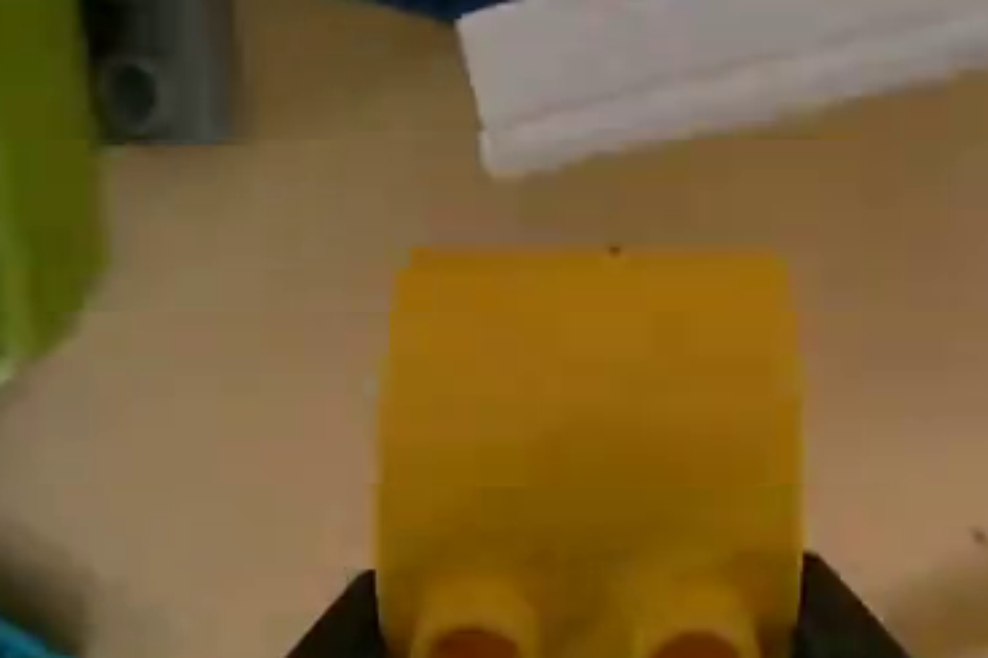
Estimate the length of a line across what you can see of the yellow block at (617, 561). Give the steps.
Physical span ≈ 3.2 cm
Endpoints: (379, 561), (798, 561)
Span in pixels = 798 - 379 = 419 px
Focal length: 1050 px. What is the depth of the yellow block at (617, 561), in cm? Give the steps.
Distance = focal length * physical span / span in pixels = 1050 * 3.2 / 419 = 8.0 cm
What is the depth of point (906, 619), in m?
0.145
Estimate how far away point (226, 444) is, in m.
0.157
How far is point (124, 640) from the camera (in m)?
0.171
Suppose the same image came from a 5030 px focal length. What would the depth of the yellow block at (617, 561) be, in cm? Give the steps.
Distance = focal length * physical span / span in pixels = 5030 * 3.2 / 419 = 38.4 cm
